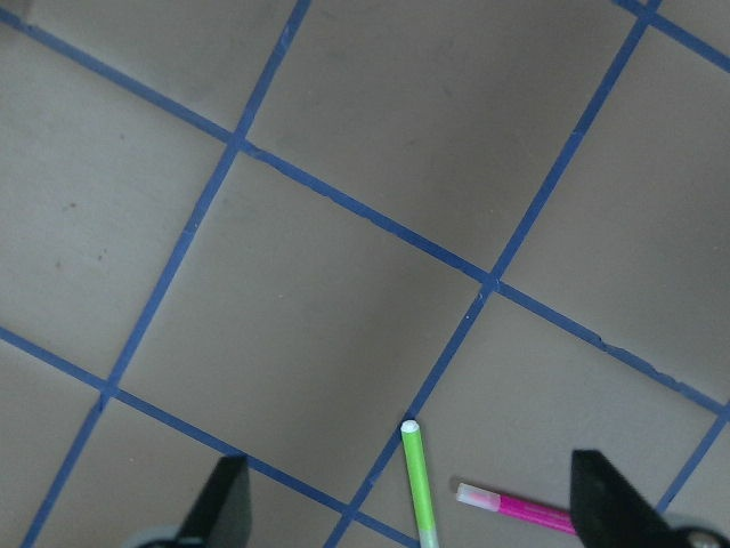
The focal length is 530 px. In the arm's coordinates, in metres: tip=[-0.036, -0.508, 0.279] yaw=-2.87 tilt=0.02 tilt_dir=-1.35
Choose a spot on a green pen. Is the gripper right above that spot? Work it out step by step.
Green pen: at (408, 428)
Going straight down, the gripper lands at: (382, 310)
Error right in the image ≈ 0.020 m
Error up in the image ≈ -0.100 m
Image right, in the arm's axes = (cos(yaw), sin(yaw)) = (cos(-2.87), sin(-2.87)) = (-0.963, -0.268)
Image up, in the arm's axes = (-sin(yaw), cos(yaw)) = (0.268, -0.963)
Move = error right · image right + error up · image up = 0.020 · (-0.963, -0.268) + (-0.100) · (0.268, -0.963) = (-0.046, 0.091) m
New position = tip + move = (-0.036, -0.508) + (-0.046, 0.091) = (-0.082, -0.417) m
Distance to move = √((-0.046)² + 0.091²) = 0.102 m
Lined up (within 0.02 m)? 0.102 ≥ 0.02, so no
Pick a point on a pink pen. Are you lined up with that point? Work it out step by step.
Pink pen: at (545, 516)
Going straight down, the gripper lands at: (382, 310)
Error right in the image ≈ 0.138 m
Error up in the image ≈ -0.185 m
Image right, in the arm's axes = (cos(yaw), sin(yaw)) = (cos(-2.87), sin(-2.87)) = (-0.963, -0.268)
Image up, in the arm's axes = (-sin(yaw), cos(yaw)) = (0.268, -0.963)
Move = error right · image right + error up · image up = 0.138 · (-0.963, -0.268) + (-0.185) · (0.268, -0.963) = (-0.182, 0.141) m
New position = tip + move = (-0.036, -0.508) + (-0.182, 0.141) = (-0.218, -0.367) m
Distance to move = √((-0.182)² + 0.141²) = 0.230 m
Lined up (within 0.02 m)? 0.230 ≥ 0.02, so no
